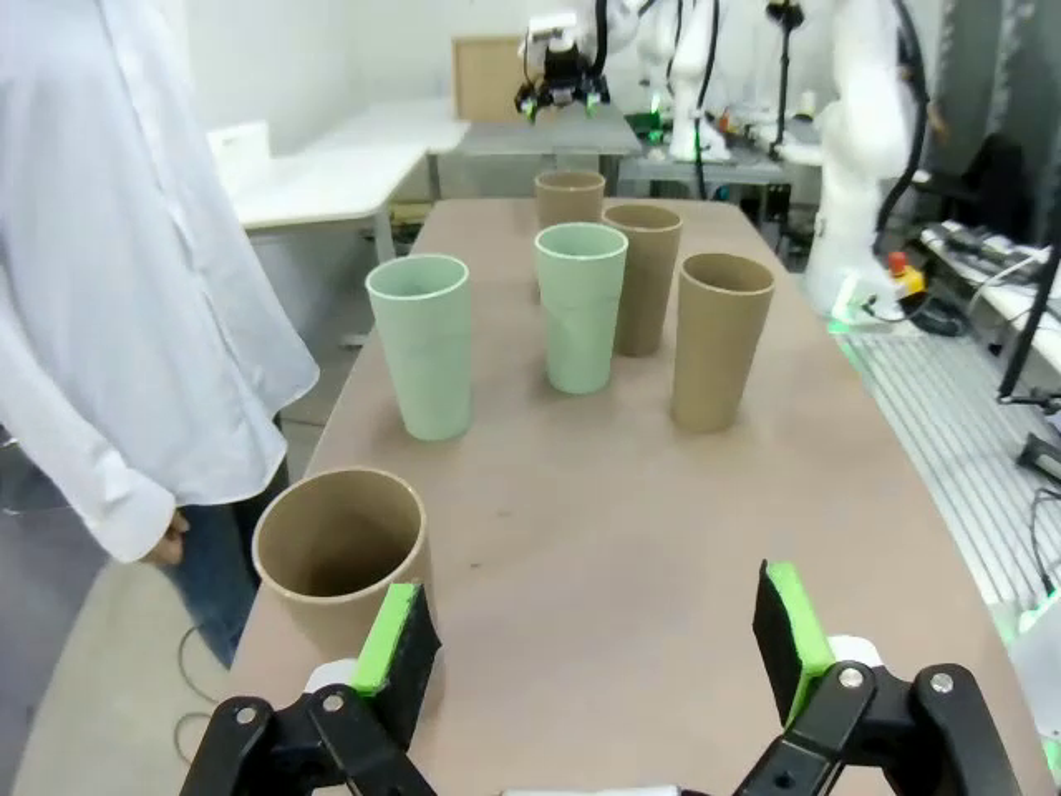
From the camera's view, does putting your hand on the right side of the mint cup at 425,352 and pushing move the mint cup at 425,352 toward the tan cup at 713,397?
No.

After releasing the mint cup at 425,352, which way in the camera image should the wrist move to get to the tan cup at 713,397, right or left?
Right.

